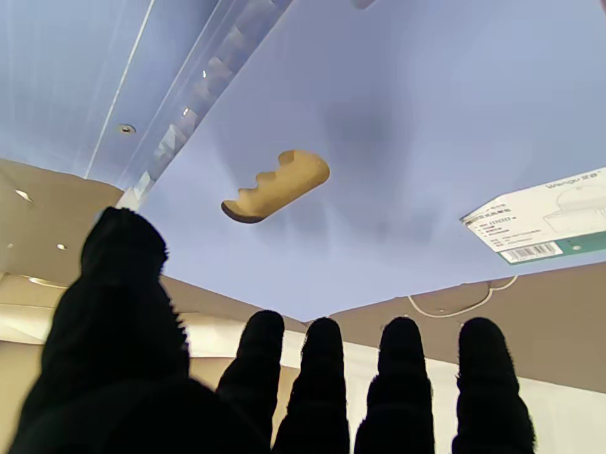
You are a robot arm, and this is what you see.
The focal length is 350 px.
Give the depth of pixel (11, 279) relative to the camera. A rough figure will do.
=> About 0.73 meters
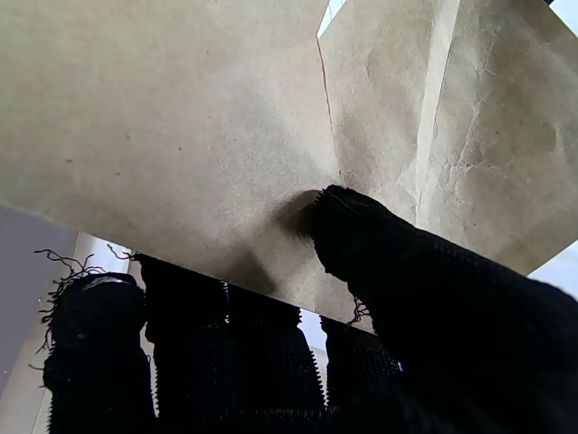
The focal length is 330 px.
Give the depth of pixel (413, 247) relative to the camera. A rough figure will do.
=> About 0.07 meters
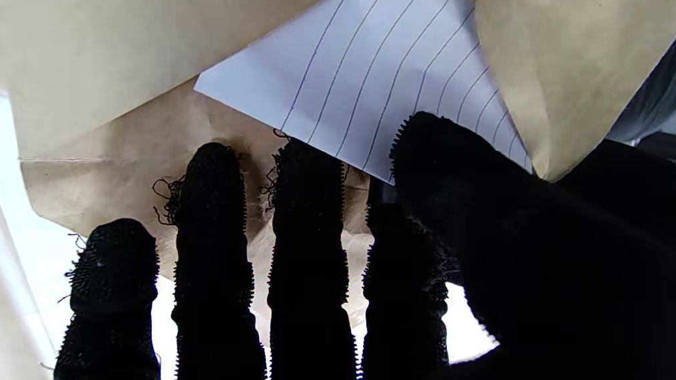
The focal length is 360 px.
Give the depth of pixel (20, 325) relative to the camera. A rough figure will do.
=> About 0.40 meters
